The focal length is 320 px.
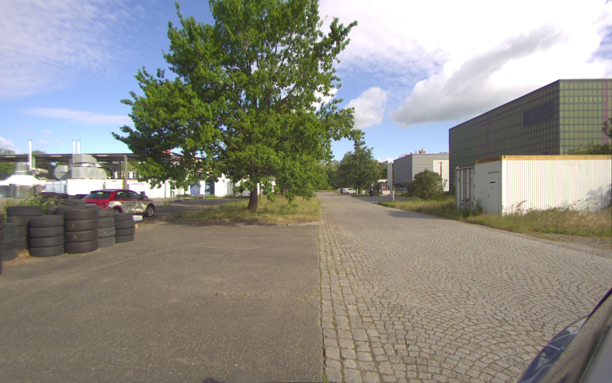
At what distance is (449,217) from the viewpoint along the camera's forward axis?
51.8 feet

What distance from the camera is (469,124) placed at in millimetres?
43938

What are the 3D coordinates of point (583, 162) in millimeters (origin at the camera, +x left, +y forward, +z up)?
(-12067, 13570, 1036)

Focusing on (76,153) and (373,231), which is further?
(76,153)

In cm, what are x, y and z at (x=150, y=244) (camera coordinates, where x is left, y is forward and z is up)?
(407, 850, -145)

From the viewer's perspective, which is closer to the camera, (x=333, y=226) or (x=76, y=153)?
(x=333, y=226)

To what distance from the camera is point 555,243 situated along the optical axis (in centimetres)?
821

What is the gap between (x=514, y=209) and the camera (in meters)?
13.8

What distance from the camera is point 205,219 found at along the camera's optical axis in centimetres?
1405

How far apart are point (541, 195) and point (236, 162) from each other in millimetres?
13010

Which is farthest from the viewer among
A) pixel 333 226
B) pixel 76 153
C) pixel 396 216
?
pixel 76 153

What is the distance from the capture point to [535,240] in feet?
28.8

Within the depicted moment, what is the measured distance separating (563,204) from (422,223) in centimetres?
637

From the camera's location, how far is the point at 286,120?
12936 mm

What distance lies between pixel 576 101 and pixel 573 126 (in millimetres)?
2057

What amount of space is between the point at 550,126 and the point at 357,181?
42999mm

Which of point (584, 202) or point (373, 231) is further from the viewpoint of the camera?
point (584, 202)

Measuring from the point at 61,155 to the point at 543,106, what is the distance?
217 ft

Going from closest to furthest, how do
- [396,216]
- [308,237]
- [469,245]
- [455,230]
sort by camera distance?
[469,245]
[308,237]
[455,230]
[396,216]

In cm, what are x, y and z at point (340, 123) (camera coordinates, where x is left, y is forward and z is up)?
(-185, 1520, 296)

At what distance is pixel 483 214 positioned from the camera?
43.5 feet

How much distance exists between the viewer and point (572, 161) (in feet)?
44.8

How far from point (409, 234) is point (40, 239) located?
987 cm
